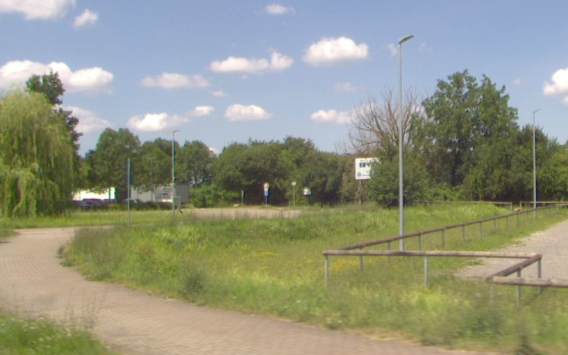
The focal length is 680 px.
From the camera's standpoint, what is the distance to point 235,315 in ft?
32.1

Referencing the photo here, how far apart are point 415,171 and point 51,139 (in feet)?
88.3

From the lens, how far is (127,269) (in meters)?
15.3

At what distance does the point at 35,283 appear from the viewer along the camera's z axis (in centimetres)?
1364

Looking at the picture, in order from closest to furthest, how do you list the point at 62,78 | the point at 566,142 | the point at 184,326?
the point at 184,326
the point at 566,142
the point at 62,78

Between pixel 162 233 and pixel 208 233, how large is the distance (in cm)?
248

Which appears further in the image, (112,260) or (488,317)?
(112,260)

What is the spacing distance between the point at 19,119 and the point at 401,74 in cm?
3397

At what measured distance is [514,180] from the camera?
69.0 metres

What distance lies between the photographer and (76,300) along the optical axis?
11399 millimetres

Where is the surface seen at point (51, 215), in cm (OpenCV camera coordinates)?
(-1652, 266, 5261)

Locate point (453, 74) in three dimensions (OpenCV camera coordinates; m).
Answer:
(19.85, -11.54, 77.82)

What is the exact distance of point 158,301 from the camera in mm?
11434

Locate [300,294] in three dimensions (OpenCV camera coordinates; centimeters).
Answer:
(27, 173, 1049)

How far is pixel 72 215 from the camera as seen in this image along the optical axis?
53672mm

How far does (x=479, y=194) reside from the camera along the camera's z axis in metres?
69.5

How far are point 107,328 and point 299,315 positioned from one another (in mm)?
2418

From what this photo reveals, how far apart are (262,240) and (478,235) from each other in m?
11.3

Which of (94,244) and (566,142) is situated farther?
(566,142)

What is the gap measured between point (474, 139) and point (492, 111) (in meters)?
3.84

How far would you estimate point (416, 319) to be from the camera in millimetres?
7471

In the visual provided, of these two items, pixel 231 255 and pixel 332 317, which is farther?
pixel 231 255

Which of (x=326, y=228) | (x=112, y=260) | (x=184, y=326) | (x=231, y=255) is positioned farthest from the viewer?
(x=326, y=228)
